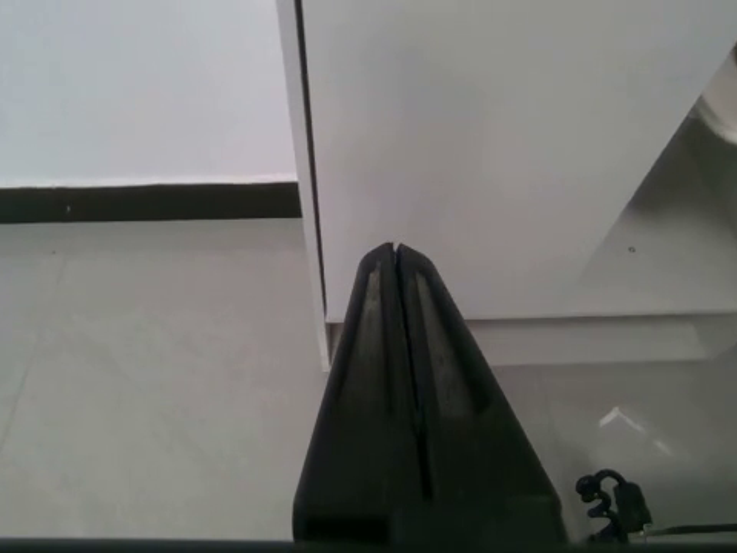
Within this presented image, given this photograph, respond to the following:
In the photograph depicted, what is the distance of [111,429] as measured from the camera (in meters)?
0.598

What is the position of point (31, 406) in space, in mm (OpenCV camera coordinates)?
(-425, 164, 608)

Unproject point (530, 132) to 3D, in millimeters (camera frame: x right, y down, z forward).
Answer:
(109, -97, 345)

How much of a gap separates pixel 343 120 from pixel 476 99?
0.281ft

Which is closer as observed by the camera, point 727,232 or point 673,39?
point 673,39

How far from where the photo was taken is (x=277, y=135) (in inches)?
26.61

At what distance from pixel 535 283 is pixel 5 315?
69.4 centimetres

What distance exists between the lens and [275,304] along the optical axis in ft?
2.301

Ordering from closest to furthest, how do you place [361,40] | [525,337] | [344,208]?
[361,40], [344,208], [525,337]

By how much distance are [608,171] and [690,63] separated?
0.088m

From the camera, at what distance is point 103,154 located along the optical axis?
26.84 inches

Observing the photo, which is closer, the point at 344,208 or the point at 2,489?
the point at 344,208

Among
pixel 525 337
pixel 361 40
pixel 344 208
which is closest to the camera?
pixel 361 40

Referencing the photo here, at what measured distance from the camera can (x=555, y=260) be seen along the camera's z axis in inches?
18.45

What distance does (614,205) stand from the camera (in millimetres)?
411

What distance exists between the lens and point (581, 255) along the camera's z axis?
465 millimetres

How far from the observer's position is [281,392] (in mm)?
635

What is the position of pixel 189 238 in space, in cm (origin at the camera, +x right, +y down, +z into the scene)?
(-27.4, -5.7, 75.4)

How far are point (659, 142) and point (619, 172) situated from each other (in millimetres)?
33

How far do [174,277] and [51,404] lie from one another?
225 mm

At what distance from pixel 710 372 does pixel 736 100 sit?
448 millimetres

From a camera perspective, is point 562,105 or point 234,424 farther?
point 234,424

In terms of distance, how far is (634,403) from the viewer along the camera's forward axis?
2.146 feet
